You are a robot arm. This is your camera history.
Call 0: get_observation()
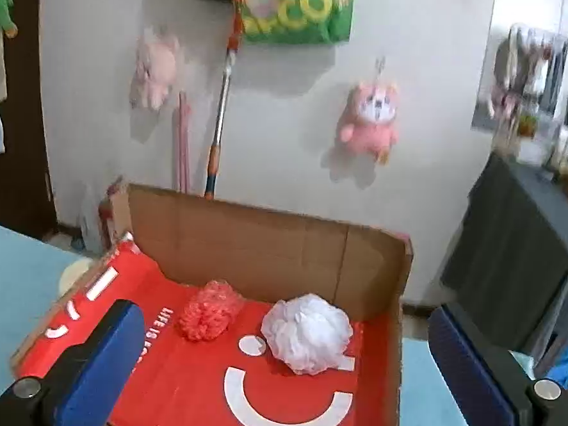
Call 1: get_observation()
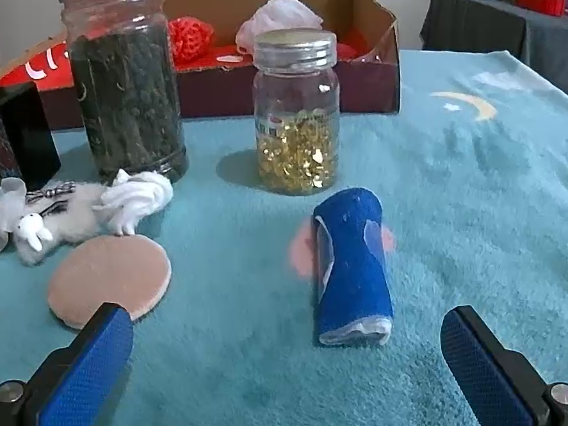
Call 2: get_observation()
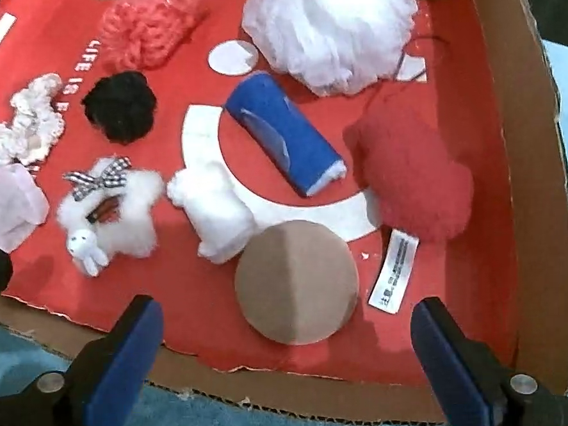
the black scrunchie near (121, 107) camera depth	20cm
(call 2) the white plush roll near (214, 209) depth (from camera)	17cm
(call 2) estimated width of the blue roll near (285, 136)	3cm
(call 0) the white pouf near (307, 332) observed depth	39cm
